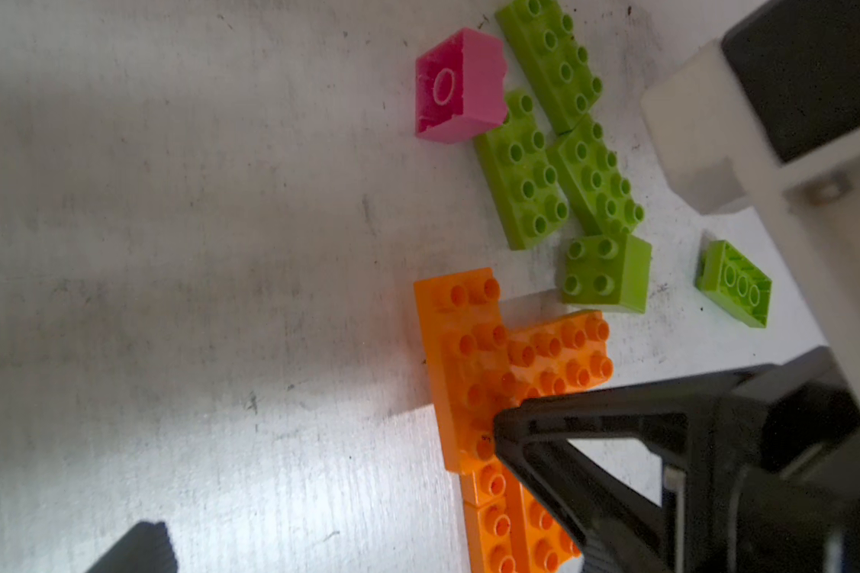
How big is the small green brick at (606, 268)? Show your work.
Actual span ~ 3.0 cm
Edge pixels: (602, 306), (610, 236)
Span in pixels = sqrt((610 - 602)**2 + (306 - 236)**2) = 70 px
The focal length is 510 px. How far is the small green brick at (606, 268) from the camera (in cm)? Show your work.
Depth = focal length * actual span / span in pixels = 510 * 3.0 / 70 = 21.9 cm
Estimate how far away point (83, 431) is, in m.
0.146
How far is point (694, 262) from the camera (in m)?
0.314
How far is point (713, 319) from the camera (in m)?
0.321
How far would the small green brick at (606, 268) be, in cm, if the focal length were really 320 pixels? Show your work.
Depth = focal length * actual span / span in pixels = 320 * 3.0 / 70 = 13.7 cm
